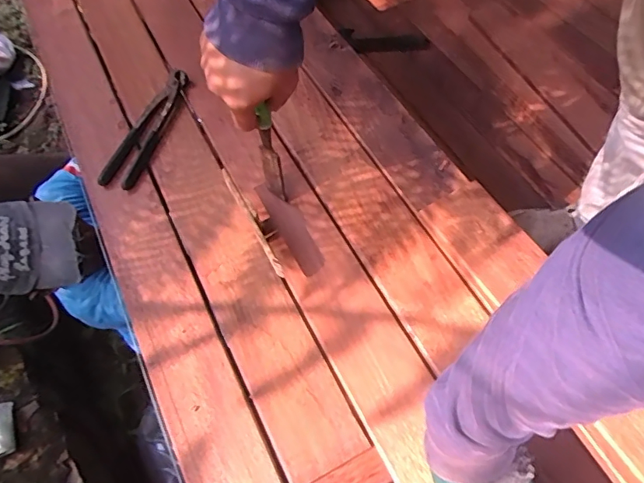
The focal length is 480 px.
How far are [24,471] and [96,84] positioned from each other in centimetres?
85.4

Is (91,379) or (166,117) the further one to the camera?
(91,379)

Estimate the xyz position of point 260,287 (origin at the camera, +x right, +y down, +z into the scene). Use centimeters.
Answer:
(-7.2, 5.4, 57.8)

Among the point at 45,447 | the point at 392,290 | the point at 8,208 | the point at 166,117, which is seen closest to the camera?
the point at 392,290

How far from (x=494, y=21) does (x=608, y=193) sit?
63.2 cm

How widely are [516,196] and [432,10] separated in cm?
63.6

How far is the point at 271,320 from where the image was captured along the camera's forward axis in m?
0.560

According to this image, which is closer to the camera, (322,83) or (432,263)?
(432,263)

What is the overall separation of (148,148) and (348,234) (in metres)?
0.313

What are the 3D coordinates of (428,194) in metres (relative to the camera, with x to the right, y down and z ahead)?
(0.139, -0.062, 0.624)

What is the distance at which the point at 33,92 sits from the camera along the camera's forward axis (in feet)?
6.513

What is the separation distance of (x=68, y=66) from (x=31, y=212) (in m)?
0.252

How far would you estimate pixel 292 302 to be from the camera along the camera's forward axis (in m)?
0.568

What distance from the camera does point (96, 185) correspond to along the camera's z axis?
659 mm

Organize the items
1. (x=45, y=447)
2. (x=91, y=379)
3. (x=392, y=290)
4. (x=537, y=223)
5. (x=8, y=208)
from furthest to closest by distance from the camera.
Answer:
1. (x=91, y=379)
2. (x=45, y=447)
3. (x=537, y=223)
4. (x=8, y=208)
5. (x=392, y=290)

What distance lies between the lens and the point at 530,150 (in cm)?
109.8

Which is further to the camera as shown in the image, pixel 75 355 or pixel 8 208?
pixel 75 355

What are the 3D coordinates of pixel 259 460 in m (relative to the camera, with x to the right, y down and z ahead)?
(-0.062, 0.220, 0.490)

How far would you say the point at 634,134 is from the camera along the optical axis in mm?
728

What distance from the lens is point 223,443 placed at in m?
0.495

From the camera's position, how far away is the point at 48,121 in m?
1.960

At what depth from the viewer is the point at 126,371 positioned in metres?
1.576

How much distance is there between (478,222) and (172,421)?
408mm
